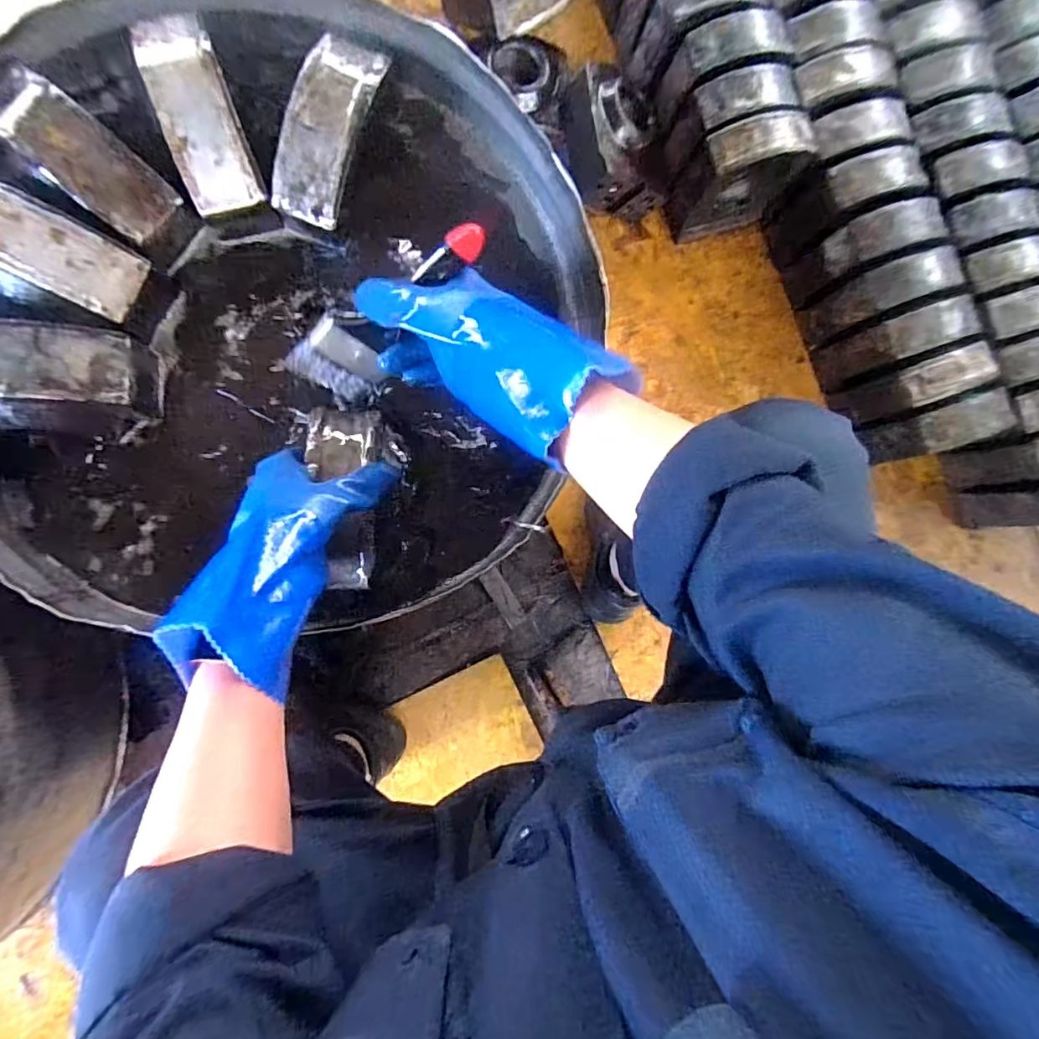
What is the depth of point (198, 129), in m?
0.424
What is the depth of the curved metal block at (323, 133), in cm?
46.1
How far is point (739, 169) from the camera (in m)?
0.781
